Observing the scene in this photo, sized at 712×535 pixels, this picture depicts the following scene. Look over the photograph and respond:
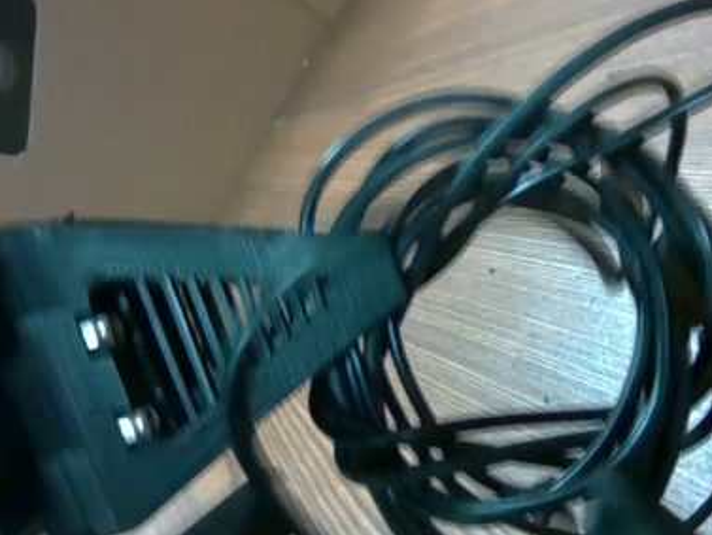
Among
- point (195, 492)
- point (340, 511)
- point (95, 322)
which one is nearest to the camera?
point (95, 322)

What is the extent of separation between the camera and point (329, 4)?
0.869m

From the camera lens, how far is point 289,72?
0.864 m

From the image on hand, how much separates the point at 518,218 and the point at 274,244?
22.4cm

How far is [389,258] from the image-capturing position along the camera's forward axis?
0.441 ft

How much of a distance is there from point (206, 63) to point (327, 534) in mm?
658

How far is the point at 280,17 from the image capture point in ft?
2.788

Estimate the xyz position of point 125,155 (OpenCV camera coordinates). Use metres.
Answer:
(-0.280, -0.137, 0.804)

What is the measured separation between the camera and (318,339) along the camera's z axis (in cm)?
13.4

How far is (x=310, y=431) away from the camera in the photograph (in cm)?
40.4

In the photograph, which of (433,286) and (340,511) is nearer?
(340,511)

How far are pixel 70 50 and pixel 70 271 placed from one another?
0.744 m

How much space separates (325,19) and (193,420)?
82.9 centimetres

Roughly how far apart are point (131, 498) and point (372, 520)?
0.689 ft

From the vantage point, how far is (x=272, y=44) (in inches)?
33.54

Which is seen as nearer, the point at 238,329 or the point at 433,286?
the point at 238,329

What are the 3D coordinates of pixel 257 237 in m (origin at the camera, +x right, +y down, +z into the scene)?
(-0.020, -0.006, 0.134)

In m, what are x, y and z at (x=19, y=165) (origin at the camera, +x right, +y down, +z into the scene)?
(-0.385, -0.118, 0.771)

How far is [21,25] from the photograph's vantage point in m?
0.156

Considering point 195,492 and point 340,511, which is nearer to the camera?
point 340,511

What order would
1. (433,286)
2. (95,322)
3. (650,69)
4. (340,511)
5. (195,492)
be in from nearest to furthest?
(95,322), (650,69), (340,511), (433,286), (195,492)

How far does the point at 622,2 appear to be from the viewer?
34.3 cm

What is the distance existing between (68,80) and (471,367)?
0.665m
